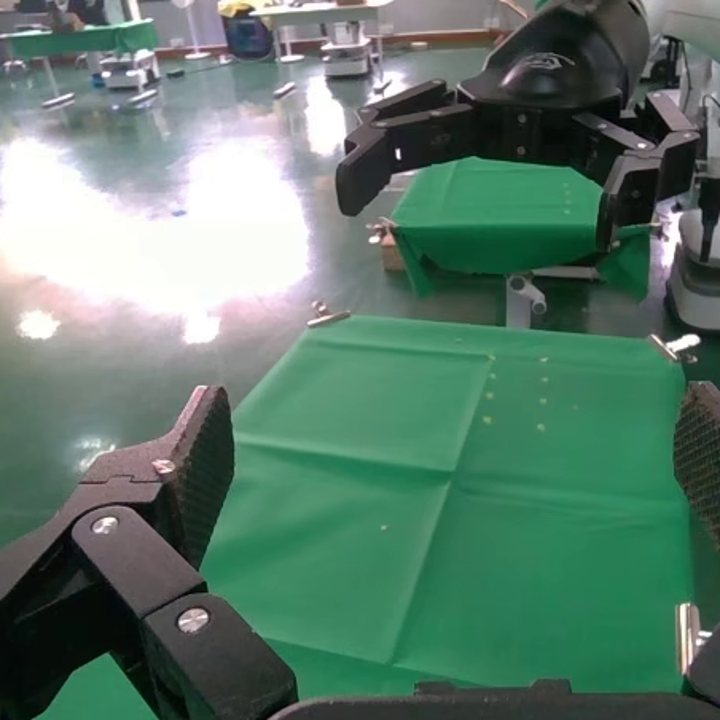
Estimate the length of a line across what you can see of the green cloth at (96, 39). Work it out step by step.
Actual span ≈ 111.6 cm
Edges: (11, 48), (157, 33)
Span in pixels = √((157 − 11)² + (48 − 33)²) = 147 px
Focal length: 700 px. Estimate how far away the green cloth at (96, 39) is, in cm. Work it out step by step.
Distance = focal length × actual span ÷ span in pixels = 700 × 111.6 ÷ 147 = 531.4 cm
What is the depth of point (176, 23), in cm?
567.5
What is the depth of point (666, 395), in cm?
90.3
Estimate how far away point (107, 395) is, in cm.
201.9
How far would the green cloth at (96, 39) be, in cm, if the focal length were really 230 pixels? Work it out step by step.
Distance = focal length × actual span ÷ span in pixels = 230 × 111.6 ÷ 147 = 174.6 cm
